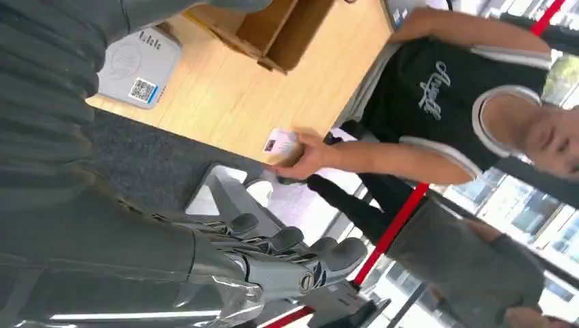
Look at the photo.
Of the spot at (469, 158) and the spot at (412, 227), the one farther from the camera is the spot at (412, 227).
Of the spot at (394, 44) and the spot at (306, 313), the one farther from the camera is the spot at (306, 313).
Of the spot at (452, 149) and the spot at (185, 210), the one farther from the camera is the spot at (185, 210).
In the real scene, the spot at (469, 158) and the spot at (306, 313) are separated by 84 cm, point to point.
The real-world distance between the spot at (412, 227) and the spot at (452, 149) is approximately 80 cm.
The spot at (502, 126) is at a depth of 81 cm.
The estimated distance from the spot at (185, 210) to the spot at (502, 126) is 148 cm.
